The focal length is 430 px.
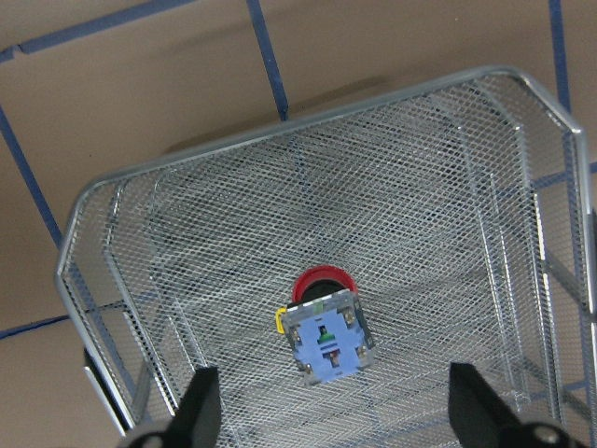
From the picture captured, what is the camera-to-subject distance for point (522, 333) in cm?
42.1

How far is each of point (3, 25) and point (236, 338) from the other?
33.7 cm

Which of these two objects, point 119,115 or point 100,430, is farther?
point 100,430

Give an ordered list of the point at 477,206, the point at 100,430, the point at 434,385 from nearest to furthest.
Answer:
the point at 477,206 < the point at 434,385 < the point at 100,430

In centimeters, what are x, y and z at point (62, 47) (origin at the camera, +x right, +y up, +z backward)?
(-19.8, 14.7, -35.9)

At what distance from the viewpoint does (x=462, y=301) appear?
0.418 meters

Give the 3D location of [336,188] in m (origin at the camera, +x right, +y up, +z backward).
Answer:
(0.032, 0.032, -0.392)

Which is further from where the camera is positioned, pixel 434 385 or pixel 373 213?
pixel 434 385

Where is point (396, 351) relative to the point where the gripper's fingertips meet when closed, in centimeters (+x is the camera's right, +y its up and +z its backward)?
(8.3, -6.8, -26.7)

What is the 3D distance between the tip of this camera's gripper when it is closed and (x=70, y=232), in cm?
16.0

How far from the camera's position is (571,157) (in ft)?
0.689

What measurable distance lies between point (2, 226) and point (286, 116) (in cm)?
28.7

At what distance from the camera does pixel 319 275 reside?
0.281 metres

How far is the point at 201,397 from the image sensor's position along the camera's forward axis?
0.128m

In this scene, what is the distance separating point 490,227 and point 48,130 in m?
0.406

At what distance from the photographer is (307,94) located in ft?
1.229

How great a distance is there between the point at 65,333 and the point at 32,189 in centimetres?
15.1

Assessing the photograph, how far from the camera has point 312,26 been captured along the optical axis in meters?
0.358

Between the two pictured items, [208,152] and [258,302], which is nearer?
[208,152]

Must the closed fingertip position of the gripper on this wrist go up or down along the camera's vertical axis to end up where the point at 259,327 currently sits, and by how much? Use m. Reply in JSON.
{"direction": "down", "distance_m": 0.043}

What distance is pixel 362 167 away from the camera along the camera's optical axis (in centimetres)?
38.6

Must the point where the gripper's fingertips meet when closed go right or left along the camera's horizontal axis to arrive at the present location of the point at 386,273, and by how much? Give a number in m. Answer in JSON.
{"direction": "right", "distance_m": 0.069}

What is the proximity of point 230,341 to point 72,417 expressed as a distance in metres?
0.211

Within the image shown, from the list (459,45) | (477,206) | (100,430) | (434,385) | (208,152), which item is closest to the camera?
(208,152)

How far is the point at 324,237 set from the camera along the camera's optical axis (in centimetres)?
40.4

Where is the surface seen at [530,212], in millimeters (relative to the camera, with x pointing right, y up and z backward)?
(146, 7, -276)

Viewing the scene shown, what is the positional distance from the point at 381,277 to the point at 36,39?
1.189ft
